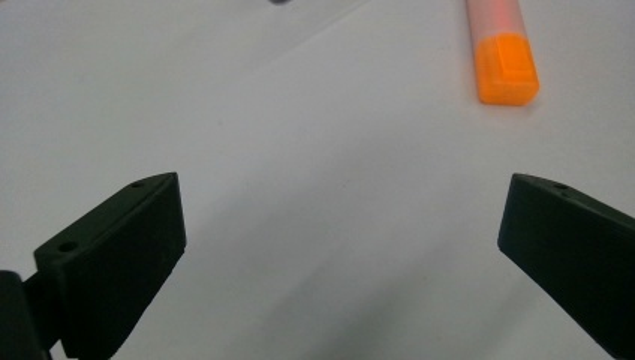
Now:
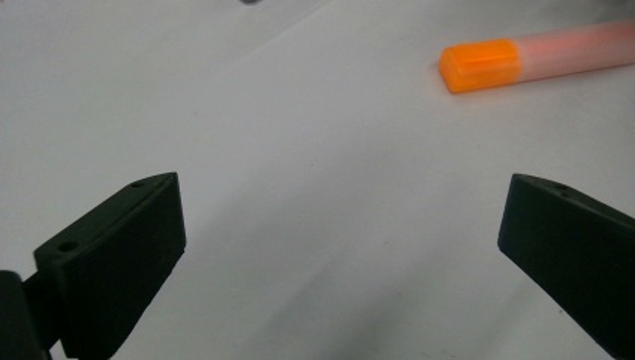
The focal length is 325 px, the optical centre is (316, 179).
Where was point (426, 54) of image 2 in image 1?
[457, 62]
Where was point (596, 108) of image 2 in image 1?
out of view
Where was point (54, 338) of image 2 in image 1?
on the gripper
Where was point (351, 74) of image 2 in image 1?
[380, 80]
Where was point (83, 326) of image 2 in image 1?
on the gripper
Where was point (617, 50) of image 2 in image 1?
out of view
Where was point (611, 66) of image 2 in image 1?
out of view
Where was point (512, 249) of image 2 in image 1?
on the gripper
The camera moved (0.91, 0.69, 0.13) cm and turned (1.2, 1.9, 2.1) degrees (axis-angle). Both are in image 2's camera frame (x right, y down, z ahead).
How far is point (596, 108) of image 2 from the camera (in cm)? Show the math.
Same point in image 1: out of view, so can't triangulate
Estimated depth ≈ 17.2 cm
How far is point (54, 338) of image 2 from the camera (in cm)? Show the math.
Same point in image 1: it moves with the camera, so can't triangulate
Estimated depth ≈ 5.4 cm
